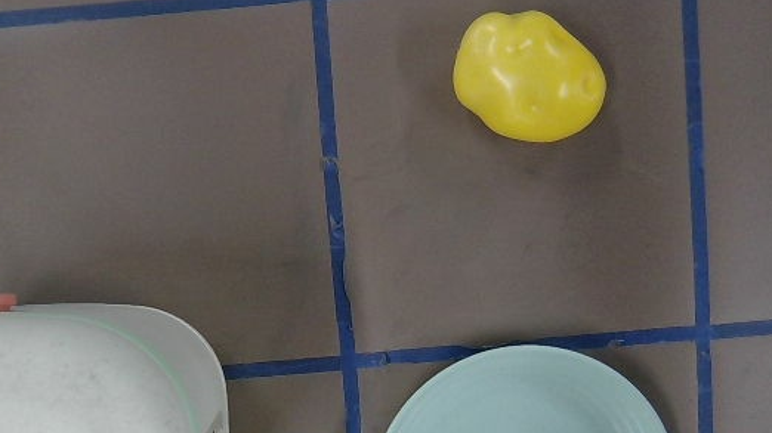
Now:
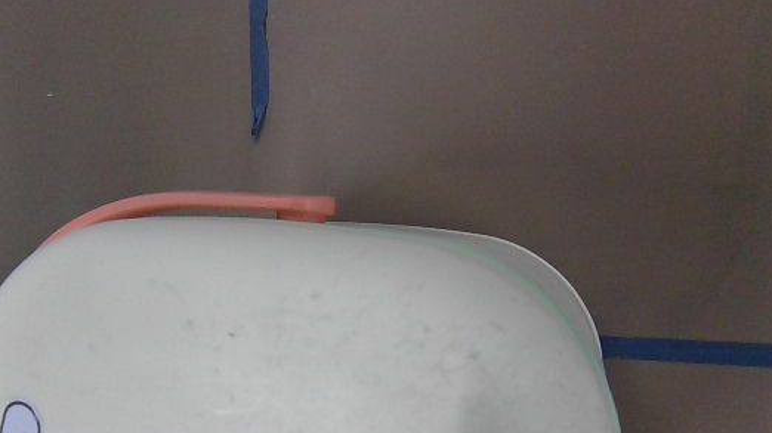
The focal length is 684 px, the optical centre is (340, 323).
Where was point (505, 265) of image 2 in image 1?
[113, 327]
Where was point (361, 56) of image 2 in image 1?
[40, 184]
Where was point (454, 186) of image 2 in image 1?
[120, 272]
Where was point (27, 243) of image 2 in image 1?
out of view
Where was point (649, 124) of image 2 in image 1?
[240, 226]
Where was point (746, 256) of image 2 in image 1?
[307, 304]
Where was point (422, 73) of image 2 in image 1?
[87, 195]
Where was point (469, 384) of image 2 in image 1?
[92, 392]
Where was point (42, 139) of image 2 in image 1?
out of view
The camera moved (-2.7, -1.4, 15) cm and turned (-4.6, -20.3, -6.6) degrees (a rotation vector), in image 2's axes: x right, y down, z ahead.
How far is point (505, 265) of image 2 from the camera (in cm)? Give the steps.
Same point in image 1: (113, 327)
Lens distortion: small
With the camera's turn undone = (113, 327) rotated by (4.6, 20.3, 6.6) degrees = (367, 261)
Shift in x = 367 - 505 = -138 px
Pixels from centre = 367 - 340 = 27 px
Depth = (focal length * move right - pixels from centre * move ahead) / shift = (684 * (-2.7) - 27 * 15) / (-138) = (-1846.8 - 405) / (-138) = -2251.8 / (-138) = 16.3 cm
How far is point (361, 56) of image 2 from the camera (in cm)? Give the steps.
Same point in image 1: (40, 184)
Lens distortion: small
With the camera's turn undone = (40, 184) rotated by (4.6, 20.3, 6.6) degrees = (315, 121)
Shift in y = 121 - 56 = 65 px
Pixels from centre = 121 - 323 = -202 px
Depth = (focal length * move down - pixels from centre * move ahead) / shift = (684 * (-1.4) - (-202) * 15) / 65 = (-957.6 - (-3030)) / 65 = 2072.4 / 65 = 31.9 cm
